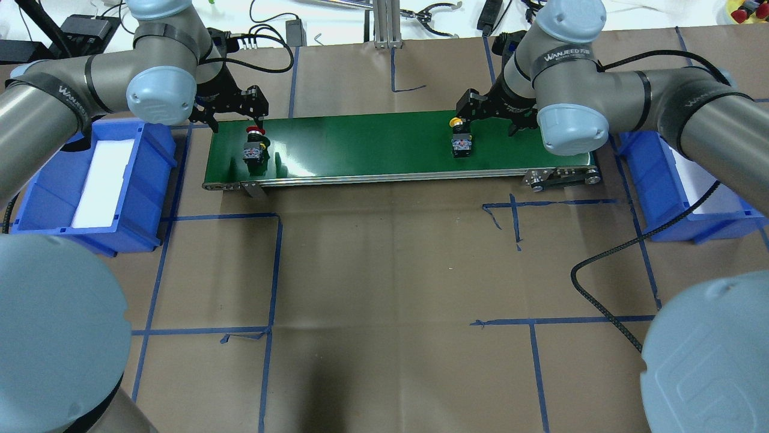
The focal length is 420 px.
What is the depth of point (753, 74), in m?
0.985
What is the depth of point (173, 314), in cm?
81.9
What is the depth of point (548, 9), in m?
0.506
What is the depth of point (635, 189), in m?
0.869
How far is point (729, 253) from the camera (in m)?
0.808
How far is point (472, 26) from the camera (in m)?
1.194
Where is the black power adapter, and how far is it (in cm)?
(490, 11), 120.6 cm
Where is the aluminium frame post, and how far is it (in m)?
(387, 12), 0.972 m
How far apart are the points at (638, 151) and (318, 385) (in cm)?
77.2
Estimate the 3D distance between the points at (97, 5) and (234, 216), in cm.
97.4
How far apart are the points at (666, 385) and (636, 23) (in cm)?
123.7
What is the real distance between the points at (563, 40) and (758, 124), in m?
0.219
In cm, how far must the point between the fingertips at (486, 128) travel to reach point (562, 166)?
17.0
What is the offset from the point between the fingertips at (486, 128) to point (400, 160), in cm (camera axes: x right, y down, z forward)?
-16.6, 5.5, 4.6
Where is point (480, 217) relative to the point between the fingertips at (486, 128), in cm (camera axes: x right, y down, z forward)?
0.0, 17.2, 5.7
